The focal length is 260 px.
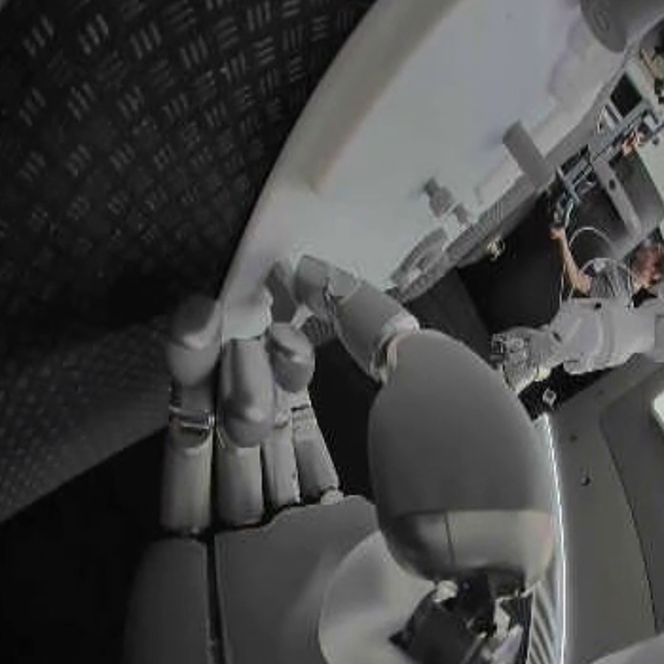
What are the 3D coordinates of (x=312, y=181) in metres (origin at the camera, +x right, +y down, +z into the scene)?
(-0.007, -0.039, 0.078)

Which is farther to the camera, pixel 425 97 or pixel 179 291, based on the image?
pixel 179 291

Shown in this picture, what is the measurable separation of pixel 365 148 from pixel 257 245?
0.05m

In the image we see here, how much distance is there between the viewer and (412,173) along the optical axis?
10.3 centimetres

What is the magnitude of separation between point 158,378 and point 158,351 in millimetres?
28

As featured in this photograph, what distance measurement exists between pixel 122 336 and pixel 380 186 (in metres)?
0.12

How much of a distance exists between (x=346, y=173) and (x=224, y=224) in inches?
1.89

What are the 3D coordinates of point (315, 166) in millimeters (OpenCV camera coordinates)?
(-5, -42, 75)

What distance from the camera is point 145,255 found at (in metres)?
0.07

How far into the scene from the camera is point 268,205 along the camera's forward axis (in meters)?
0.09

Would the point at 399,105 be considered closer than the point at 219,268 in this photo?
Yes

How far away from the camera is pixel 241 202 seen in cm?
8.8

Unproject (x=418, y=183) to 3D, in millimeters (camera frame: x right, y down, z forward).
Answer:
(42, -59, 114)

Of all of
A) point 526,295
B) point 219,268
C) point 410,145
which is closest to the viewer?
point 410,145

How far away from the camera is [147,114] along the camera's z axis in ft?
0.14

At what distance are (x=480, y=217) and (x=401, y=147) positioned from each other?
374mm

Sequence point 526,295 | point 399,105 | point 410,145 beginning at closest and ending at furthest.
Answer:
point 399,105, point 410,145, point 526,295

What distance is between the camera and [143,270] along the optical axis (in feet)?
0.25

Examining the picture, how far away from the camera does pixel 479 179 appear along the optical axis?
19.3 cm

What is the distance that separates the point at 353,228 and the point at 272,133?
7.8 centimetres

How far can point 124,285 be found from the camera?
7.5 centimetres

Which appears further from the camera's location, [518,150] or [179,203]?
[518,150]

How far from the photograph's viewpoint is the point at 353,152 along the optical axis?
0.237 feet
